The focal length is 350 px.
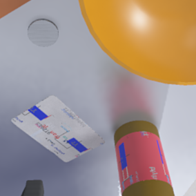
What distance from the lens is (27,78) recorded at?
303 millimetres

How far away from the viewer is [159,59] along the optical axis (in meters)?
0.263

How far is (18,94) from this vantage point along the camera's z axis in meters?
0.313

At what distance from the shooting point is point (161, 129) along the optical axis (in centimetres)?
35.9

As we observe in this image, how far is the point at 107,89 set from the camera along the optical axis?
318 mm
